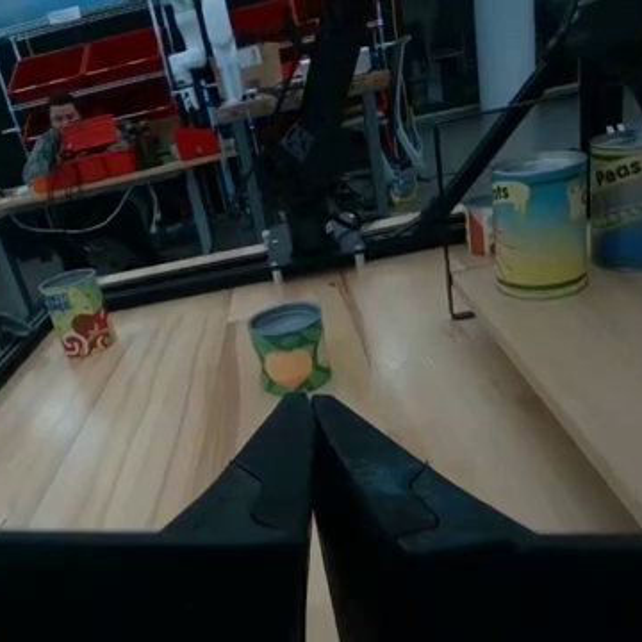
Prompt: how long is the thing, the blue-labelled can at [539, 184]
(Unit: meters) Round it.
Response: 0.11m

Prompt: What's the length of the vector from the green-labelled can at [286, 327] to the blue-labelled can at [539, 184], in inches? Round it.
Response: 9in

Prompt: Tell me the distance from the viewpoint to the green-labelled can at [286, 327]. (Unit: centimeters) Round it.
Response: 47cm

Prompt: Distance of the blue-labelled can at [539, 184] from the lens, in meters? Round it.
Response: 0.42m

